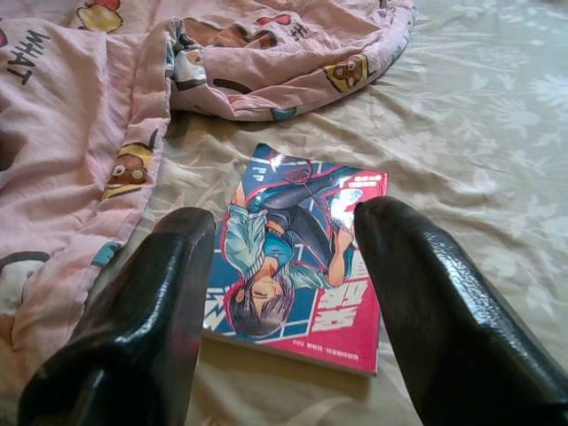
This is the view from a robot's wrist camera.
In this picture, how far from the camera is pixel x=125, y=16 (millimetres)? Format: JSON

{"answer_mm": 604}

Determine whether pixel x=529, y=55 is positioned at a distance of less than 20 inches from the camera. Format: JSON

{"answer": false}

